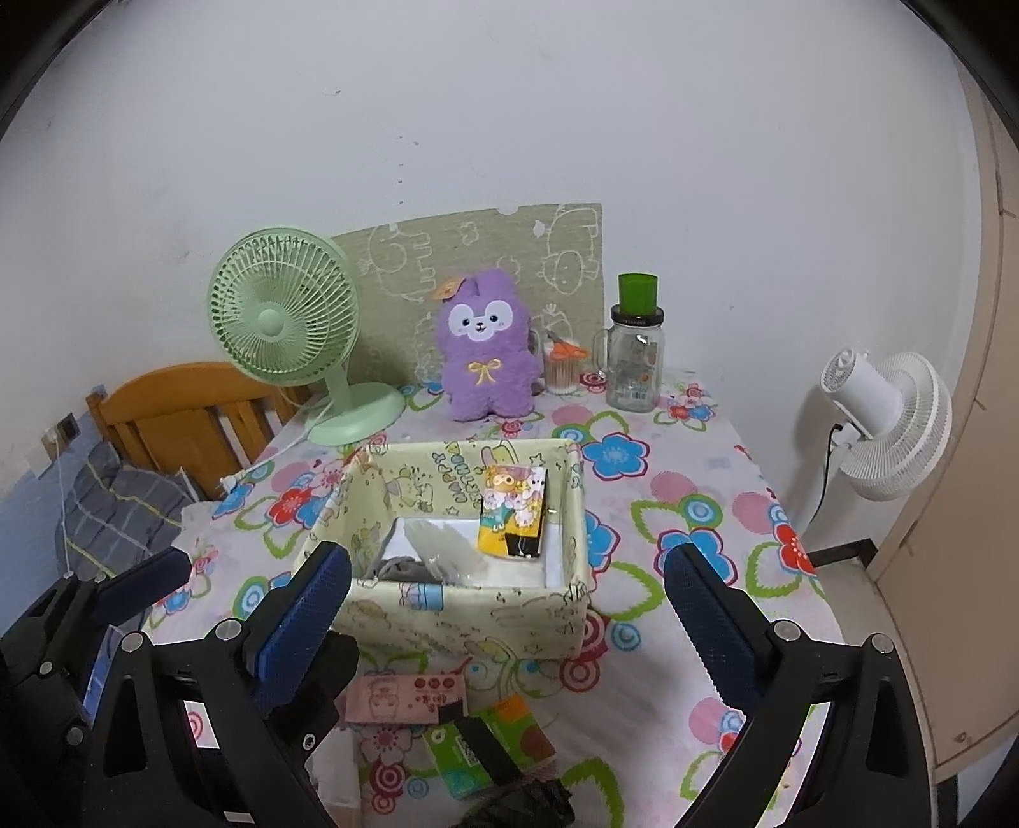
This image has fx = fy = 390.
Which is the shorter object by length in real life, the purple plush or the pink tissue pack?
pink tissue pack
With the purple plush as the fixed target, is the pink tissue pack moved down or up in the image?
up
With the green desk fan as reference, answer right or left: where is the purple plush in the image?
right
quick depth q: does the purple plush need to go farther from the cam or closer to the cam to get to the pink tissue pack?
closer
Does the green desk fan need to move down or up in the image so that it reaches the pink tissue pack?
down
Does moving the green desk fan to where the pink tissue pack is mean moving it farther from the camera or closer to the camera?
closer
